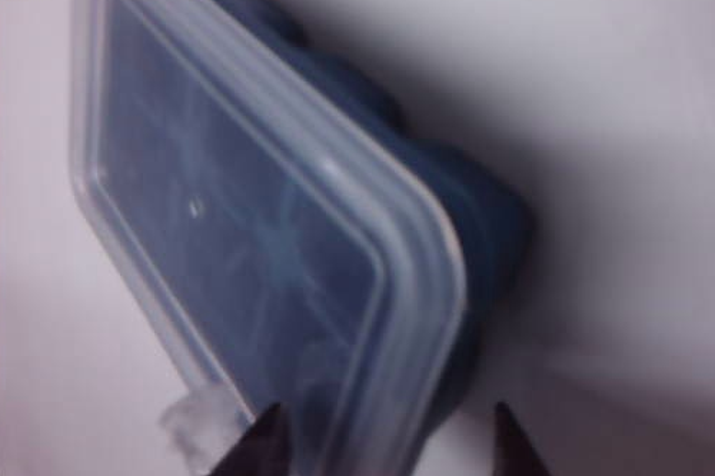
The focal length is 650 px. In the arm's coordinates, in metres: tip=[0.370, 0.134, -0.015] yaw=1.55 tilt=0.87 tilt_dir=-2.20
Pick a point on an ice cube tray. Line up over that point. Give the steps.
Ice cube tray: at (469, 205)
Where the gripper would land: (390, 411)
Error right in the picture ≈ 0.005 m
Error up in the picture ≈ 0.030 m
Picture right, in the arm's axes = (cos(yaw), sin(yaw)) = (cos(1.55), sin(1.55)) = (0.021, 1.000)
Picture up, in the arm's axes = (-sin(yaw), cos(yaw)) = (-1.000, 0.021)
Move = error right × picture right + error up × picture up = 0.005 × (0.021, 1.000) + 0.030 × (-1.000, 0.021) = (-0.030, 0.006) m
Target = tip + move = (0.370, 0.134) + (-0.030, 0.006) = (0.340, 0.140) m
Length of the move = √((-0.030)² + 0.006²) = 0.031 m
Lined up already (within 0.02 m)? 0.031 ≥ 0.02, so no
